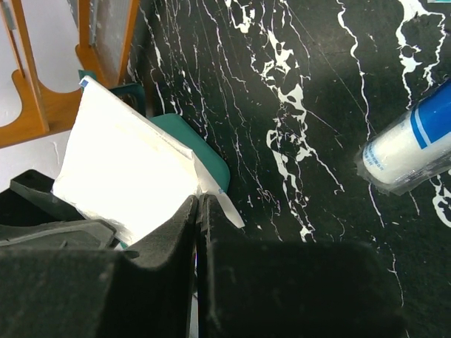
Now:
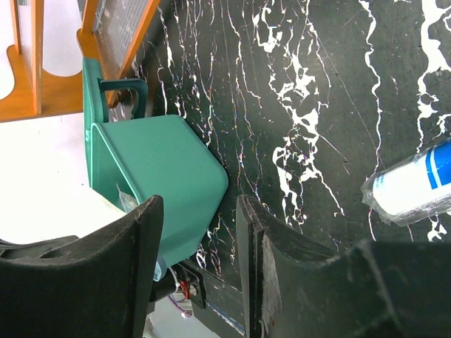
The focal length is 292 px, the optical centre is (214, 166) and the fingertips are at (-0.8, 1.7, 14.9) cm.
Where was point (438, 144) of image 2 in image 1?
[423, 99]
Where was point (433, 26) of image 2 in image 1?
out of view
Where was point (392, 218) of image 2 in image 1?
[388, 187]
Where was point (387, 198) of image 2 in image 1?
[378, 167]
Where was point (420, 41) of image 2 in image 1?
out of view
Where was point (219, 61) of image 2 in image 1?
[202, 52]
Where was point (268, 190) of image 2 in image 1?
[267, 176]
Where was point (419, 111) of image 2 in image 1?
[402, 66]
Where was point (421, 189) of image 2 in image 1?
[410, 151]
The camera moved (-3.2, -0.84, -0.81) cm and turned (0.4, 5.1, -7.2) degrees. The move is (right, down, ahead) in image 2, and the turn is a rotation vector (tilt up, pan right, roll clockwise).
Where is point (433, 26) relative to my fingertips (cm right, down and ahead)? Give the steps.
In image 1: out of view, so can't triangulate
Estimated depth ≈ 17.4 cm
Right of the camera ≈ 13.2 cm
Down from the camera ≈ -8.5 cm
From the fingertips = (right, down, depth) − fingertips = (13.2, -8.5, 17.4) − (-0.8, 1.7, 14.9) = (14.0, -10.2, 2.5) cm
Would closing now pinch that exact spot? no
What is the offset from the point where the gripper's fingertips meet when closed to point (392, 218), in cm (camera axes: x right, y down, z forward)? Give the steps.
In image 1: (388, 187)
Lens distortion: small
With the camera's turn undone = (388, 187) rotated by (-0.4, -5.1, 7.2) degrees = (351, 207)
Disparity in x = 351 − 392 = -41 px
Pixels from centre = 351 − 214 = 137 px
Depth = (focal length × move right − pixels from centre × move ahead) ÷ disparity = (292 × (-3.2) − 137 × (-0.81)) ÷ (-41) = (-934.4 − (-110.97)) ÷ (-41) = -823.43 ÷ (-41) = 20.1 cm
Right of the camera = (x − centre x) × depth ÷ focal length = (392 − 214) × 20.1 ÷ 292 = 12.3 cm
Down from the camera = (y − centre y) × depth ÷ focal length = (218 − 166) × 20.1 ÷ 292 = 3.6 cm
From the fingertips = (right, down, depth) − fingertips = (12.3, 3.6, 20.1) − (-0.8, 1.7, 14.9) = (13.1, 1.9, 5.2) cm
Would closing now pinch that exact spot? no
